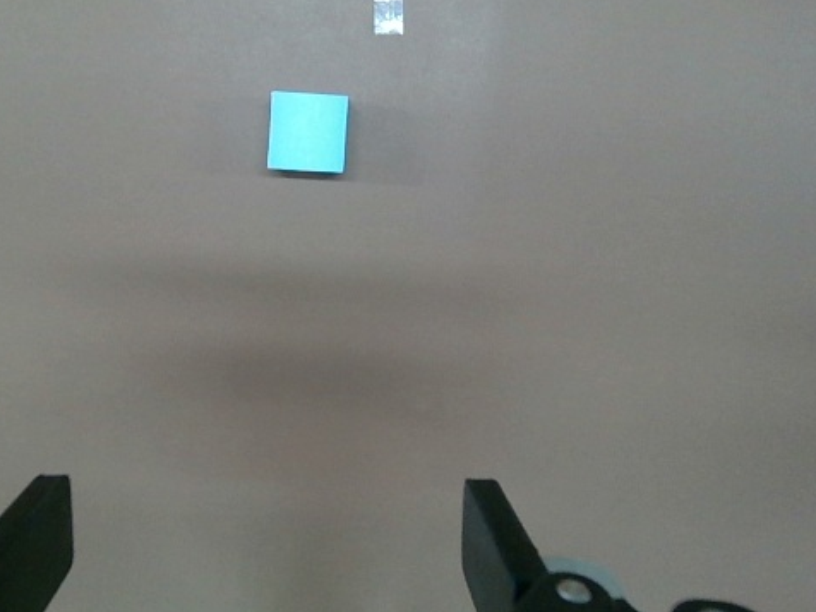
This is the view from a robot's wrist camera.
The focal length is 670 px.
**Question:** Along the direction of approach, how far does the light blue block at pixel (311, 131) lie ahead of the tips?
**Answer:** 37.9 centimeters

